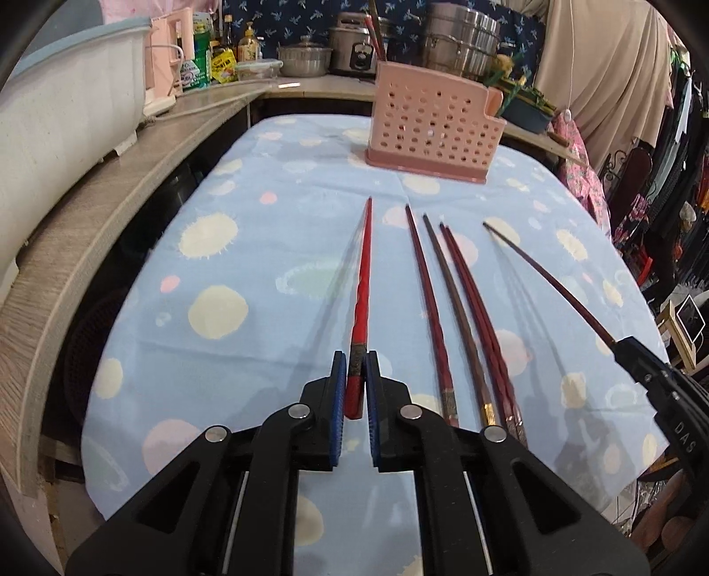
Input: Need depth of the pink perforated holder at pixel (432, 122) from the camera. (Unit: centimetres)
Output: 29 centimetres
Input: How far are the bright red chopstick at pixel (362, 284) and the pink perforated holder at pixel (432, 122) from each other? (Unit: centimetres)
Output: 25 centimetres
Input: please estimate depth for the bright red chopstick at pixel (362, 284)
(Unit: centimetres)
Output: 19 centimetres
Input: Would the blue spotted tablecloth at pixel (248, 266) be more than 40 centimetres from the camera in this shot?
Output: No
